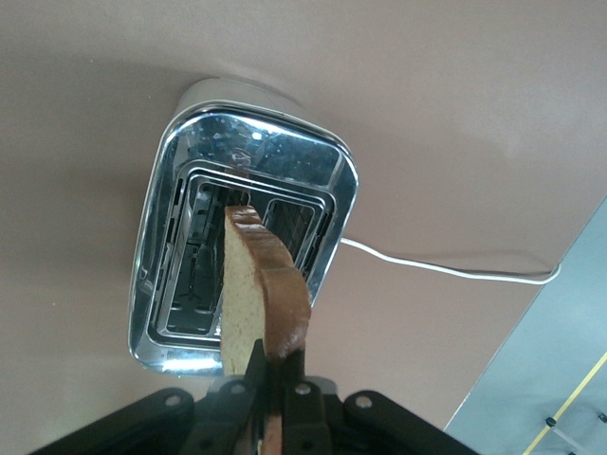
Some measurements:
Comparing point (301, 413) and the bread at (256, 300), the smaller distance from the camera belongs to point (301, 413).
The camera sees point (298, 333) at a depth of 14.3 cm.
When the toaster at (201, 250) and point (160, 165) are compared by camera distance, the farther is the toaster at (201, 250).
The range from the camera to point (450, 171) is 51.7 cm.
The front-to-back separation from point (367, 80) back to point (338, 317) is 15.9 cm.
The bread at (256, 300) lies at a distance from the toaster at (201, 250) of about 14.8 cm.
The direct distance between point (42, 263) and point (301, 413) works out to 46.5 cm.
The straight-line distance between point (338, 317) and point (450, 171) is 28.1 cm.
